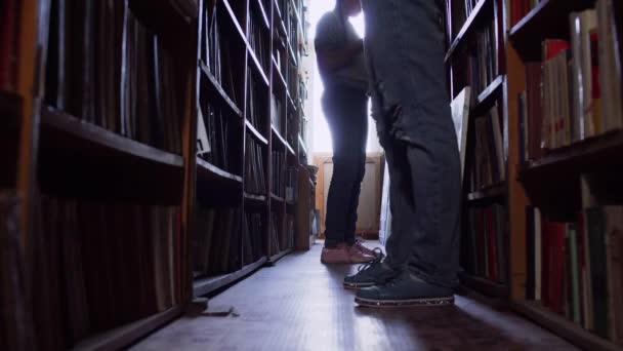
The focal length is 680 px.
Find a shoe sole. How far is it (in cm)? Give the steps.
Pixel: (405, 302)
Edge pixels: (356, 302), (453, 302)
Size in pixels = 453 - 356 = 97 px
Real size ≈ 30.6 cm
Distance from the camera = focal length * real size / size in pixels = 680 * 30.6 / 97 = 214.5 cm
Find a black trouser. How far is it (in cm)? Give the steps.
Pixel: (344, 160)
Edge pixels: (340, 242), (348, 88)
Size in pixels = sqrt((348 - 340)^2 + (242 - 88)^2) = 154 px
Real size ≈ 79.3 cm
Distance from the camera = focal length * real size / size in pixels = 680 * 79.3 / 154 = 350.2 cm
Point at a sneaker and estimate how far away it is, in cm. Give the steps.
Pixel: (405, 293)
Edge pixels: (357, 294), (452, 293)
Size in pixels = sqrt((452 - 357)^2 + (294 - 293)^2) = 95 px
Real size ≈ 29.8 cm
Distance from the camera = focal length * real size / size in pixels = 680 * 29.8 / 95 = 213.3 cm
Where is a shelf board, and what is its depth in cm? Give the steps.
Pixel: (102, 140)
Edge pixels: (41, 119), (182, 165)
Size in pixels = sqrt((182 - 41)^2 + (165 - 119)^2) = 148 px
Real size ≈ 33.7 cm
Distance from the camera = focal length * real size / size in pixels = 680 * 33.7 / 148 = 154.8 cm
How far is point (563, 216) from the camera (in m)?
2.150
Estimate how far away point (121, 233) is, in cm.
175.9
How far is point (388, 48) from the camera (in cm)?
215.0
